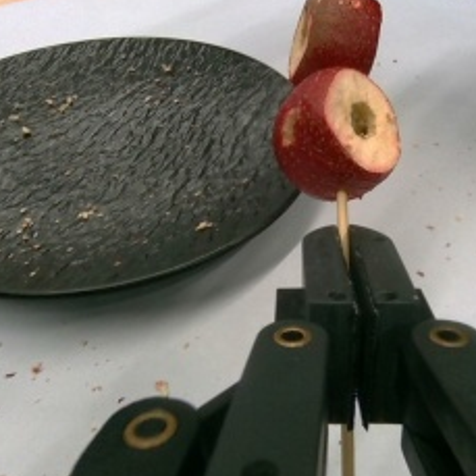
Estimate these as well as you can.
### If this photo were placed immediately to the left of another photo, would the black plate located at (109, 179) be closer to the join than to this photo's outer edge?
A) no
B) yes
A)

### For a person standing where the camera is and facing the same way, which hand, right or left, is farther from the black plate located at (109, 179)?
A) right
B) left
A)

